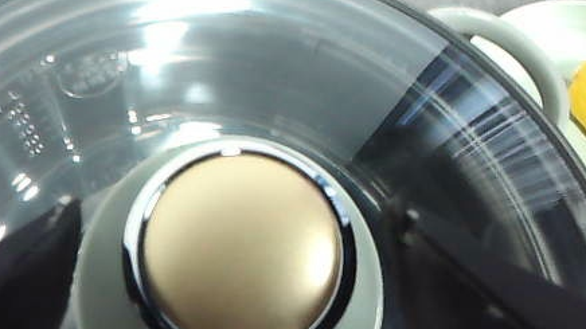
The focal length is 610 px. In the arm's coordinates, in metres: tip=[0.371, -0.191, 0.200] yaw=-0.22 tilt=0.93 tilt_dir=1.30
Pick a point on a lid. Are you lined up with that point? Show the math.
Lid: at (113, 65)
Spot straight below the gripper: (232, 216)
Offset right in the image ≈ -0.040 m
Offset up in the image ≈ 0.084 m
Image right, in the arm's axes = (cos(yaw), sin(yaw)) = (cos(-0.22), sin(-0.22)) = (0.976, -0.218)
Image up, in the arm's axes = (-sin(yaw), cos(yaw)) = (0.218, 0.976)
Move = offset right × image right + offset up × image up = -0.040 × (0.976, -0.218) + 0.084 × (0.218, 0.976) = (-0.021, 0.091) m
Goal = tip + move = (0.371, -0.191) + (-0.021, 0.091) = (0.350, -0.100) m
Length of the move = √((-0.021)² + 0.091²) = 0.093 m
Lined up (within 0.02 m)? 0.093 ≥ 0.02, so no
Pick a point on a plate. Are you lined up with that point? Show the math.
Plate: at (577, 31)
Spot straight below the gripper: (232, 216)
Offset right in the image ≈ 0.225 m
Offset up in the image ≈ 0.186 m
Image right, in the arm's axes = (cos(yaw), sin(yaw)) = (cos(-0.22), sin(-0.22)) = (0.976, -0.218)
Image up, in the arm's axes = (-sin(yaw), cos(yaw)) = (0.218, 0.976)
Move = offset right × image right + offset up × image up = 0.225 × (0.976, -0.218) + 0.186 × (0.218, 0.976) = (0.260, 0.132) m
Goal = tip + move = (0.371, -0.191) + (0.260, 0.132) = (0.631, -0.059) m
Length of the move = √(0.260² + 0.132²) = 0.292 m
Lined up (within 0.02 m)? 0.292 ≥ 0.02, so no
